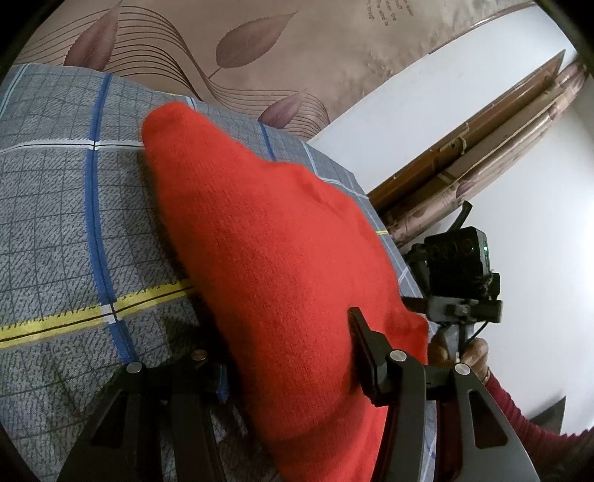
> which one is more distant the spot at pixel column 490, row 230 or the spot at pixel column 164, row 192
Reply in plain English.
I think the spot at pixel column 490, row 230.
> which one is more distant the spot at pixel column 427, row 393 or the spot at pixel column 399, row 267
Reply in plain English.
I think the spot at pixel column 399, row 267.
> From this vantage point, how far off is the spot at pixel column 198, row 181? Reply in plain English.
Estimated at 0.089 m.
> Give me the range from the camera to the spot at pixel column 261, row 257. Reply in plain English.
Close to 0.085 m.
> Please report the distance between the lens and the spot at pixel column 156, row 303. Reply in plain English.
Around 0.091 m.
